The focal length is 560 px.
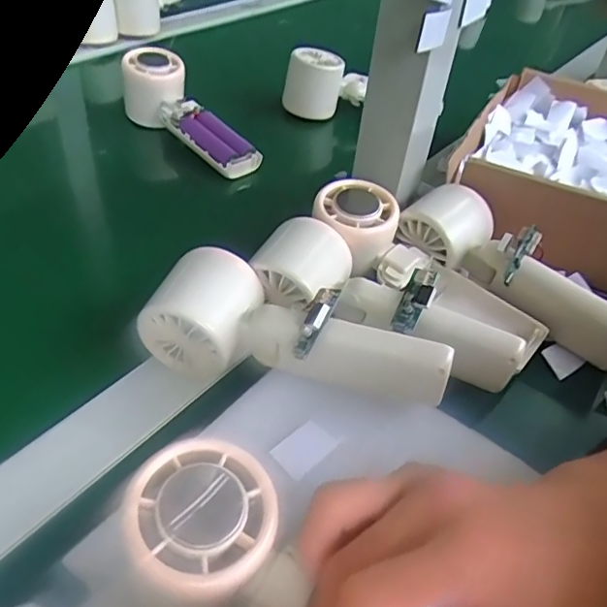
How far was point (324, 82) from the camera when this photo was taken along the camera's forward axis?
55.7 cm

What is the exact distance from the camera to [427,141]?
410mm

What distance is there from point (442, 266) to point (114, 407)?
8.81 inches

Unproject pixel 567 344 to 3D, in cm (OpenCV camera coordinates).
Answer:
(16.9, 2.6, 35.8)

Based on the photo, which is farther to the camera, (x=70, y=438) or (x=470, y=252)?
(x=470, y=252)

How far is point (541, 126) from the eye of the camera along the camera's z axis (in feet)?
1.652

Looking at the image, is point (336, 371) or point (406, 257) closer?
point (336, 371)

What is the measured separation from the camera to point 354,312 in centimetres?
33.2

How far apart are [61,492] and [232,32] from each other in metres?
0.695

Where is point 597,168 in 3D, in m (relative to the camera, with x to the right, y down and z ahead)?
(0.243, -0.112, 0.463)

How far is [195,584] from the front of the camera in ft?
0.616

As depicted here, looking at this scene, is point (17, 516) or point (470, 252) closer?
point (17, 516)

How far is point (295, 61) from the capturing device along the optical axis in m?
0.554

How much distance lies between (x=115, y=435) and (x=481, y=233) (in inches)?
10.71

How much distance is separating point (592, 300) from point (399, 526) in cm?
21.8

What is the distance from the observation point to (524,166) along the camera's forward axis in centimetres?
46.7

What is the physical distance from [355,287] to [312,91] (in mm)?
308

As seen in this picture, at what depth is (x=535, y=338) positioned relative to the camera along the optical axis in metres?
0.344

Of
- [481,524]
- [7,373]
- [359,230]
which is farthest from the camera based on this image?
[7,373]

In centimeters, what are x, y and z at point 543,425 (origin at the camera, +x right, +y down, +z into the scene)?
(13.7, 6.9, 32.0)

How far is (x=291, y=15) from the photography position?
31.40 inches

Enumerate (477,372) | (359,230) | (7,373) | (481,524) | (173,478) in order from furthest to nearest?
(7,373)
(359,230)
(477,372)
(173,478)
(481,524)

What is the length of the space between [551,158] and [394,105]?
180 mm
